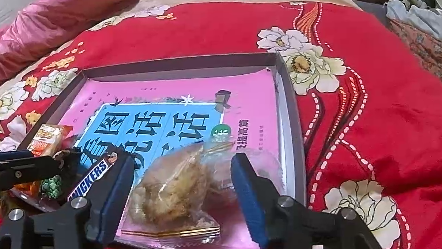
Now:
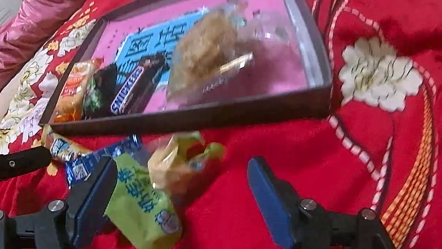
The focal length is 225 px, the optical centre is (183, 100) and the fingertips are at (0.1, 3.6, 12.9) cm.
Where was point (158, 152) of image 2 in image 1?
out of view
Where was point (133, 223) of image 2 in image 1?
out of view
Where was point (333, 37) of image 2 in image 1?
[320, 178]
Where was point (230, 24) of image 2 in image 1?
[206, 170]
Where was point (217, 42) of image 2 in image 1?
[185, 199]
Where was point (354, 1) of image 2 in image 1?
[354, 129]
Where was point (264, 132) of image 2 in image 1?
out of view
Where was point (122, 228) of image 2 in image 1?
out of view
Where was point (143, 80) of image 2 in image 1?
[106, 177]
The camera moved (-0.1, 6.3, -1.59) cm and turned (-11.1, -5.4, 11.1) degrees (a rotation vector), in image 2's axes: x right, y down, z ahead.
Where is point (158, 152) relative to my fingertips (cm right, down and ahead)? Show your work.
Match in image 1: out of view, so can't triangulate
Estimated depth ≈ 15.0 cm
Right of the camera = (x - centre x) · depth / focal length = (158 - 183) · 15.0 / 225 = -1.7 cm
Down from the camera = (y - centre y) · depth / focal length = (152 - 100) · 15.0 / 225 = 3.5 cm
From the fingertips = (right, down, depth) - fingertips = (-1.7, 3.5, 15.0) - (0.1, 3.6, 12.9) = (-1.8, -0.1, 2.1) cm
If I closed now, would that point be between the fingertips? no
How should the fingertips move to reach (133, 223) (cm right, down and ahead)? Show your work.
Match in image 1: out of view, so can't triangulate
Estimated depth ≈ 12.8 cm
Right of the camera ≈ -3.3 cm
Down from the camera ≈ 8.0 cm
From the fingertips = (right, down, depth) - fingertips = (-3.3, 8.0, 12.8) - (0.1, 3.6, 12.9) = (-3.4, 4.4, -0.1) cm
If I closed now, would that point be between the fingertips? no
